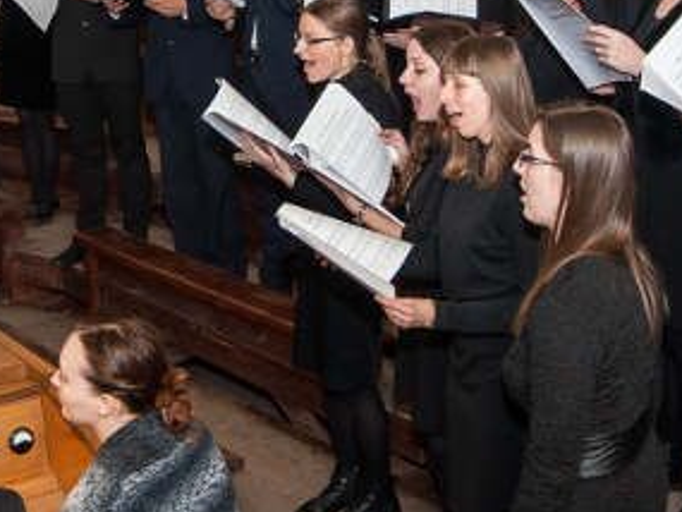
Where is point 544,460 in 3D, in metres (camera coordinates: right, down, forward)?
(0.34, 0.34, 2.68)

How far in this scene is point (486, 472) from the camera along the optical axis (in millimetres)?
3381

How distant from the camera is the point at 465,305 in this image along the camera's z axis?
3.31 m

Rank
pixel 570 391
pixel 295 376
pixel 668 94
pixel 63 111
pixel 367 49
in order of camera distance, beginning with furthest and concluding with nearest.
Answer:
pixel 63 111 > pixel 295 376 > pixel 367 49 > pixel 668 94 > pixel 570 391

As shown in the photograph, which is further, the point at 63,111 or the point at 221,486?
the point at 63,111

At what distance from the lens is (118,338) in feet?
8.96

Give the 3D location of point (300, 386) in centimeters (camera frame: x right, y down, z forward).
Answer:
(-14, 43, 532)

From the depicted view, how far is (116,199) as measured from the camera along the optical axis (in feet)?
23.6

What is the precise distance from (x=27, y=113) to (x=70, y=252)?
28.6 inches

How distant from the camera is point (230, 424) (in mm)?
5617

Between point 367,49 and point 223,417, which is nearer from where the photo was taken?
point 367,49

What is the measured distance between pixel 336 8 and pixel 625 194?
151 centimetres

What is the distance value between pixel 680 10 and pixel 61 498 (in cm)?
180

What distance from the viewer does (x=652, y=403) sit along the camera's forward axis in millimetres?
2750

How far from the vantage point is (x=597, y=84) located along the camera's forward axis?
400 cm

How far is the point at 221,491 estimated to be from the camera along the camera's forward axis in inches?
108

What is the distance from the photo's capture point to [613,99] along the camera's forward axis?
14.1 ft

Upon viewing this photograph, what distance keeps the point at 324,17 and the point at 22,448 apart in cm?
136

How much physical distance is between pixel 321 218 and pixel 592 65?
101 cm

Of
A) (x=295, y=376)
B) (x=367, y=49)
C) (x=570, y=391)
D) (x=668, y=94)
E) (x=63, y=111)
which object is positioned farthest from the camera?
(x=63, y=111)

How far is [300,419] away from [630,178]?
9.24ft

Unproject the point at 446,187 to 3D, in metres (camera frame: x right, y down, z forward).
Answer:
(0.23, -0.15, 3.47)

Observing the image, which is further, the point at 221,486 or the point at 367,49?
the point at 367,49
